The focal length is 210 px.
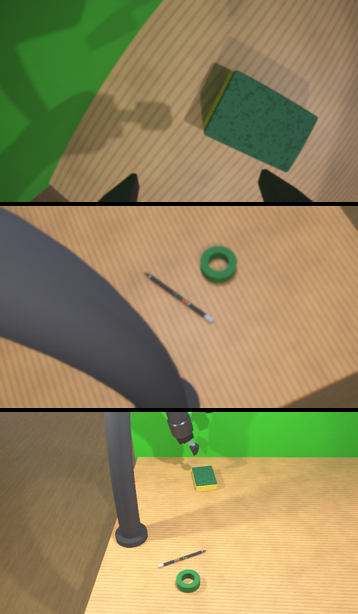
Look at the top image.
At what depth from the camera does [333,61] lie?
199mm

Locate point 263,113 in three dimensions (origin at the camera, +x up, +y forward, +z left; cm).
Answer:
(-1.2, 18.5, -8.0)

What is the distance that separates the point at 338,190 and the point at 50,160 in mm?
388

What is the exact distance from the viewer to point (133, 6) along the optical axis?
15.9 centimetres

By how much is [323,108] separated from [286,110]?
0.241ft

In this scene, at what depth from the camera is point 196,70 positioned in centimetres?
21.4

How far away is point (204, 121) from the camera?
221 millimetres

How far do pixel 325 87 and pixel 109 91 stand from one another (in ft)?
0.825

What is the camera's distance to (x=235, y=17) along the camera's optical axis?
20.3 cm

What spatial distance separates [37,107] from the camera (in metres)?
0.126

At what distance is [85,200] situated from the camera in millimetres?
249

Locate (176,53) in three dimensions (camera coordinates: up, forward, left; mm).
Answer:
(50, 213, 2)

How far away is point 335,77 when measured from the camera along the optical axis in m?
0.201

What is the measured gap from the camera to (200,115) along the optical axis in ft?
0.722

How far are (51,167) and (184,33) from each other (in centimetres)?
23.2

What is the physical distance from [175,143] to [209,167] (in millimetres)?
48

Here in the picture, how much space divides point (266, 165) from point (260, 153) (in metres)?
0.046

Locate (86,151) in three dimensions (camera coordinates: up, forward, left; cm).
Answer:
(-6.3, 23.7, 11.5)
